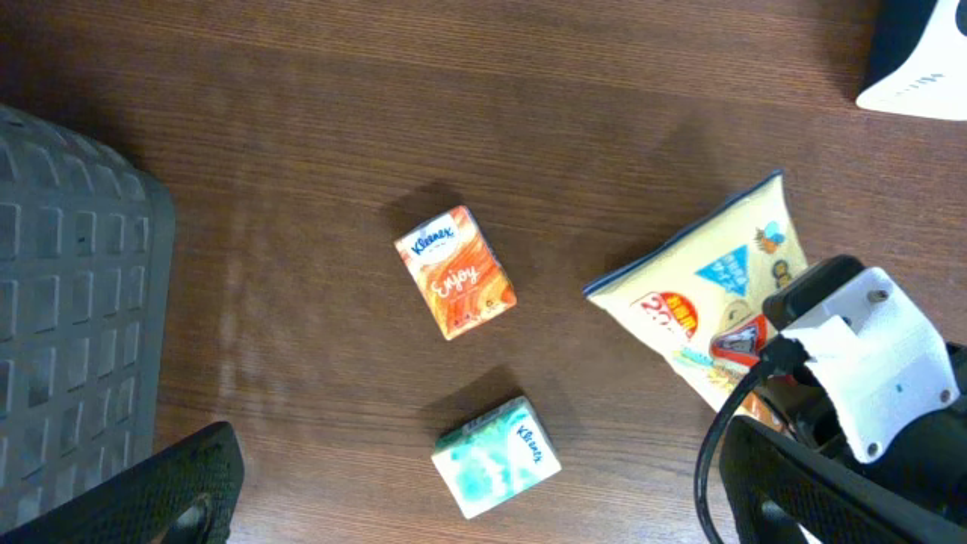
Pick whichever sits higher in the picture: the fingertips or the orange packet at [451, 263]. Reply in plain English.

The orange packet at [451, 263] is higher in the picture.

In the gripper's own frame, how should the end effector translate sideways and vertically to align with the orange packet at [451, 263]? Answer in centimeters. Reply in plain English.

Aligning the claw with the orange packet at [451, 263] in the end effector's frame takes 2.2 centimeters left and 6.3 centimeters down.

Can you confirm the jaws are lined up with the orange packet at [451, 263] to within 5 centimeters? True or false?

False

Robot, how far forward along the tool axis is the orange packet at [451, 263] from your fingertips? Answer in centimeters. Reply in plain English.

The along-axis distance from the fingertips to the orange packet at [451, 263] works out to 21.9 centimeters.

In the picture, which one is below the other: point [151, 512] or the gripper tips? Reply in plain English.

Point [151, 512] appears below the gripper tips in the picture.

